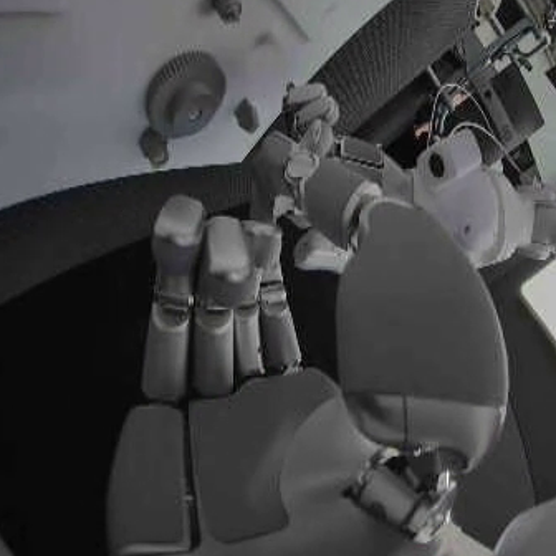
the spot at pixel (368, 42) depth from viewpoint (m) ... 0.201
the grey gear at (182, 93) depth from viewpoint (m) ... 0.116
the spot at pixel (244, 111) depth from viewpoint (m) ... 0.184
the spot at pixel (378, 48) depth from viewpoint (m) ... 0.225
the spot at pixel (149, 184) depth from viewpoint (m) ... 0.205
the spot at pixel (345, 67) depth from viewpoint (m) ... 0.234
